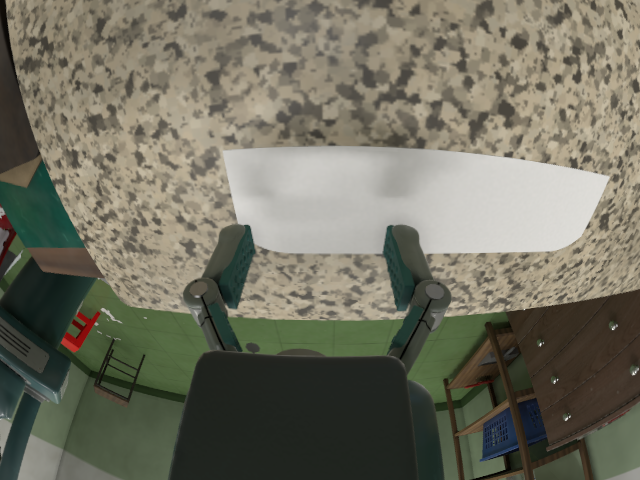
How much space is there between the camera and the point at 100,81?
3.88 inches

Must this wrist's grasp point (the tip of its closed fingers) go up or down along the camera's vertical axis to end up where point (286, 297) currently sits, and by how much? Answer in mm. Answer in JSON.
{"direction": "down", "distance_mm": 37}

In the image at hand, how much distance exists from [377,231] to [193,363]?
2.35m

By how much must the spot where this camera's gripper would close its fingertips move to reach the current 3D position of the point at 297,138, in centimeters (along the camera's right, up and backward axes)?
(-0.9, 4.7, -0.3)

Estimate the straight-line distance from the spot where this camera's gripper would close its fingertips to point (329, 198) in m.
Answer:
0.03

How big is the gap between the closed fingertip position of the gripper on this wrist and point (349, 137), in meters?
0.05

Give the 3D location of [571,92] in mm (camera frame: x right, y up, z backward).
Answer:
(127, 74, -93)

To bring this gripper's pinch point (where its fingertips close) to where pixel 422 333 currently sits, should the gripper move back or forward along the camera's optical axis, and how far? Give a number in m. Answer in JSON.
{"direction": "back", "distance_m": 0.040}

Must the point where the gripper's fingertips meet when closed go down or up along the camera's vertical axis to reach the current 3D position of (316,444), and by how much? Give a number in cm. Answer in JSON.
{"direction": "down", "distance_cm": 2.2}

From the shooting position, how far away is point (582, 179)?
123 mm

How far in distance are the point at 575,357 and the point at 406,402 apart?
1319 mm

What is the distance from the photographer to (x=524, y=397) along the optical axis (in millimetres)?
1161

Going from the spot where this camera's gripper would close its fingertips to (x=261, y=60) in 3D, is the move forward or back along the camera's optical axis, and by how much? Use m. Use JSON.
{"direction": "back", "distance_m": 0.020}

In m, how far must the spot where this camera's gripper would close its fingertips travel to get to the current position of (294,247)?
0.05

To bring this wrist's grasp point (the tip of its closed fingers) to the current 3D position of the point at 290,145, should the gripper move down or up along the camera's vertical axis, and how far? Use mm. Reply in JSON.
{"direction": "up", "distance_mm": 45}

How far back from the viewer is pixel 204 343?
177.0cm

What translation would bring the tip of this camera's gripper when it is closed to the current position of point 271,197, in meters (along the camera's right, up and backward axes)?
(-0.024, 0.024, -0.023)

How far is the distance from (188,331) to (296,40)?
1.92 m

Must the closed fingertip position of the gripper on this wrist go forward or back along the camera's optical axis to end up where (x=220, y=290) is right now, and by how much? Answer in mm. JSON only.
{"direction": "back", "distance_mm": 19}

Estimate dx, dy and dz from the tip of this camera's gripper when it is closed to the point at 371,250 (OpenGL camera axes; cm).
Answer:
(3.0, -0.4, -4.4)
